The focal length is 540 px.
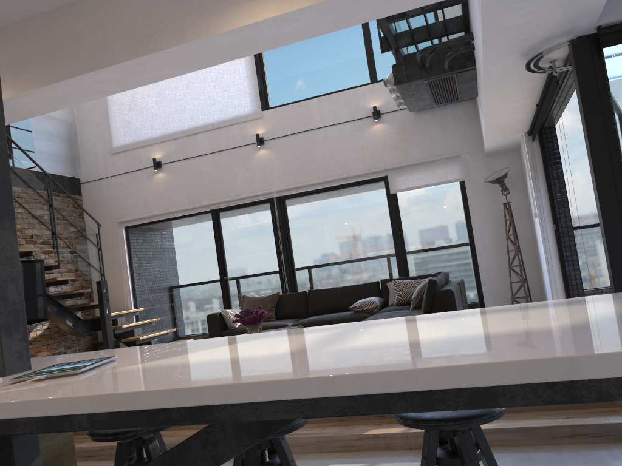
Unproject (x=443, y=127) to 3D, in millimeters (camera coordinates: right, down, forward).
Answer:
(1699, -1462, 6927)

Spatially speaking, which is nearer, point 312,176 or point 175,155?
point 312,176

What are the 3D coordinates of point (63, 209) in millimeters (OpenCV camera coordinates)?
(-3185, -408, 6929)

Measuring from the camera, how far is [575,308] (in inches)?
50.1

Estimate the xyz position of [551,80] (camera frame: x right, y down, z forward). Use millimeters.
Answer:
(1705, -1143, 3824)

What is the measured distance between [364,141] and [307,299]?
2255 millimetres

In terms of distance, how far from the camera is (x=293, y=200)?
764 cm

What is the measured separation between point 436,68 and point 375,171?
8.10 ft

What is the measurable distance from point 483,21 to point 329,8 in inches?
31.5

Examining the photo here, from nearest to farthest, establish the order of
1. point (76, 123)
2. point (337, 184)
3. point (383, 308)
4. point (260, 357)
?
1. point (260, 357)
2. point (383, 308)
3. point (337, 184)
4. point (76, 123)

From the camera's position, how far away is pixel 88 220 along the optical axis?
863 centimetres

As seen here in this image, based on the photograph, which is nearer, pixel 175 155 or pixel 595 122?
pixel 595 122

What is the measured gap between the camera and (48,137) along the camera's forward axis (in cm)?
810

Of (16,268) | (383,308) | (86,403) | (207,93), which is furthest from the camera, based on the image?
(207,93)

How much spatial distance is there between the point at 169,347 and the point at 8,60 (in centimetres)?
258

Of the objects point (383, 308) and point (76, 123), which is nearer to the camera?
point (383, 308)

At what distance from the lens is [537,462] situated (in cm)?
267

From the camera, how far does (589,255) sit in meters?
7.38

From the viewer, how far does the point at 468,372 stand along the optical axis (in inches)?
31.8

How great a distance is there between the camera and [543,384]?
78cm

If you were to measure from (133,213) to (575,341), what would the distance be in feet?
26.8

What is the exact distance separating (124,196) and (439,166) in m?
4.82

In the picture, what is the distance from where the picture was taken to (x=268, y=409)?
0.92 m
